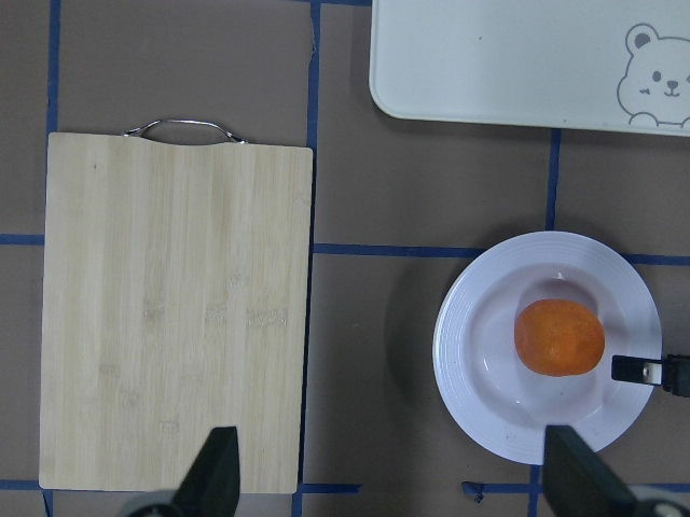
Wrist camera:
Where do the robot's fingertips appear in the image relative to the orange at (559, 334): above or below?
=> below
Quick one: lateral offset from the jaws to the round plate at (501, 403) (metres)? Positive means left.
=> -0.139
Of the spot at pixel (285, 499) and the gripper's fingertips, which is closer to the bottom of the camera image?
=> the spot at pixel (285, 499)
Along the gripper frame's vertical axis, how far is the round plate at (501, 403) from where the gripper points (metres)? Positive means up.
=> -0.119
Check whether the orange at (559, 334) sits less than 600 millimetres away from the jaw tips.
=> yes
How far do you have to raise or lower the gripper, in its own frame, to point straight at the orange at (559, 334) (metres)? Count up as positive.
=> -0.036
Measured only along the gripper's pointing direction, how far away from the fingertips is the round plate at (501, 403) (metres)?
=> 0.321
